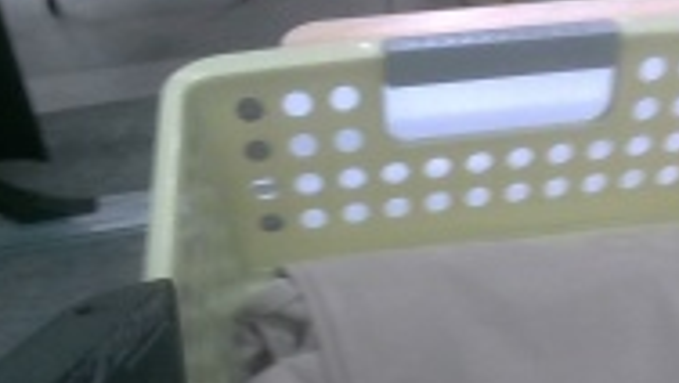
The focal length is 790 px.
### Which of the point at 48,283 and the point at 182,1 is the camera farther from?
My answer is the point at 182,1.

### Which is farther away in this picture, the point at 467,23 or the point at 543,334?
The point at 467,23 is the more distant one.

### Estimate the real-world distance between the point at 460,193 and the point at 272,355.
The distance is about 9 cm.

